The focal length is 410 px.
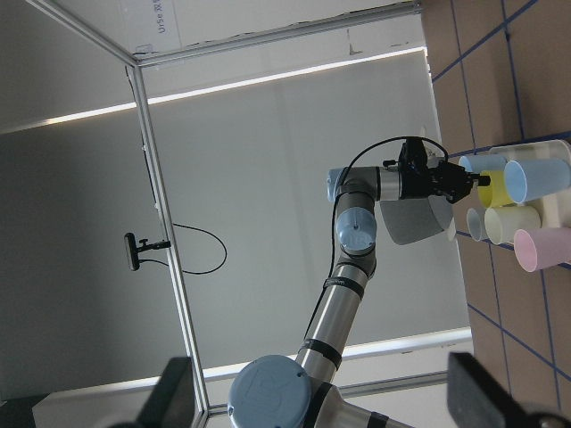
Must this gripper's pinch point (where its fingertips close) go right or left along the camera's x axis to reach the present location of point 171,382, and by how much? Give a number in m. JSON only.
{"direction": "left", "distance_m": 0.047}

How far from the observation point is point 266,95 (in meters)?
2.53

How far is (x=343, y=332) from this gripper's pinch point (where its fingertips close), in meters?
0.62

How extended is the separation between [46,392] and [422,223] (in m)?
2.67

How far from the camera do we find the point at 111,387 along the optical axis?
8.937 feet

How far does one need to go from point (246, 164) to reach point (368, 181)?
1.79 meters

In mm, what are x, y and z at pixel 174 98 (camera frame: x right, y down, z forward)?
(-701, -718, 2577)

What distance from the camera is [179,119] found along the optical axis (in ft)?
8.50

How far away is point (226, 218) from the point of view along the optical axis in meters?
2.62

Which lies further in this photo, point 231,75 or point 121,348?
point 121,348

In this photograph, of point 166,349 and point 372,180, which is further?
point 166,349

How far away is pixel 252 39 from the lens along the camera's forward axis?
132.9 cm

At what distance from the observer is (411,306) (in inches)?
100.77

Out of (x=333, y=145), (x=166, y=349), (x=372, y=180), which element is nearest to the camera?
(x=372, y=180)

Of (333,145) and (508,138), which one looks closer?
(508,138)

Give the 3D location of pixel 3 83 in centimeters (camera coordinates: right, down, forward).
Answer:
(-181.1, -83.4, 262.6)

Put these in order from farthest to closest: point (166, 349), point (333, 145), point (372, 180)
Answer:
point (166, 349), point (333, 145), point (372, 180)

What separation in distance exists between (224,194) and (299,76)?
33.72 inches

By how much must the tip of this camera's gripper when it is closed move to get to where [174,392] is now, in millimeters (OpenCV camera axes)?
(-45, -5, -38)

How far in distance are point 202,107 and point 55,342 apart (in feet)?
6.02

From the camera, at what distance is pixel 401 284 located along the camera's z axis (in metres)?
2.55

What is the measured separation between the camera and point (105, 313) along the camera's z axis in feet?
8.86

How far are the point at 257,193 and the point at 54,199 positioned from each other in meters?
1.31

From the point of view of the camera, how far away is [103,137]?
2.61m

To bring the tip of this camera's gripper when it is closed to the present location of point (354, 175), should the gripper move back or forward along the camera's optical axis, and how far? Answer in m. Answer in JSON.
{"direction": "forward", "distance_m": 0.695}

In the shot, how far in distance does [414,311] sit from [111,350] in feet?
6.46

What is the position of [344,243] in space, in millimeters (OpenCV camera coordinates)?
(110, 57, 793)
